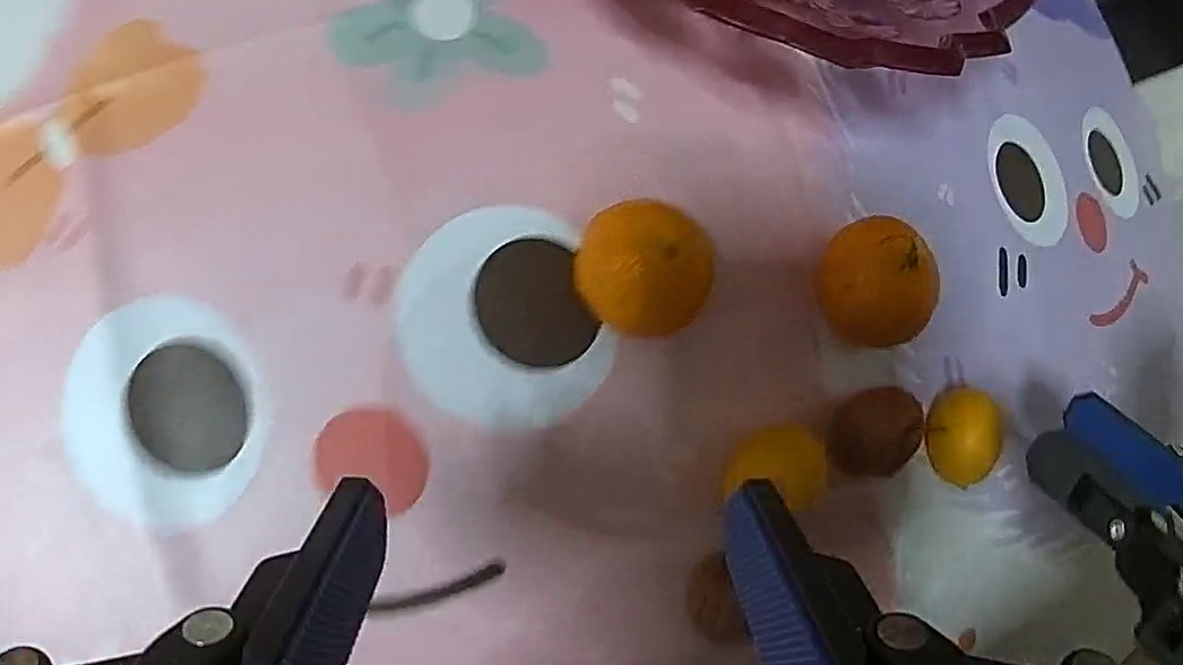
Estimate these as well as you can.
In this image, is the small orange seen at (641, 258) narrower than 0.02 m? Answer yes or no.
no
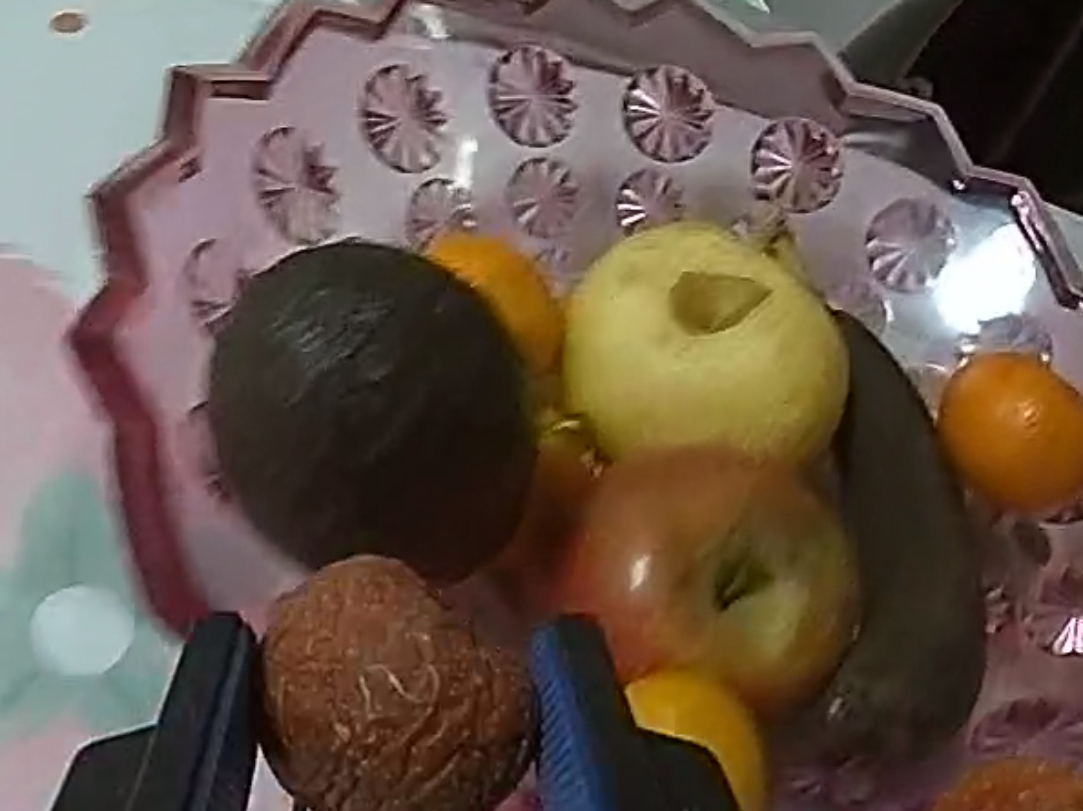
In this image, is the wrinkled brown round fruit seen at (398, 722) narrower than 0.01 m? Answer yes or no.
no
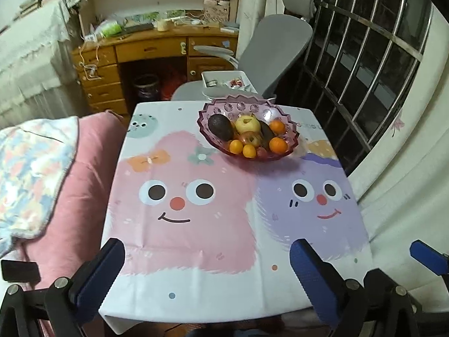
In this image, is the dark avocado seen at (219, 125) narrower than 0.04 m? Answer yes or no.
no
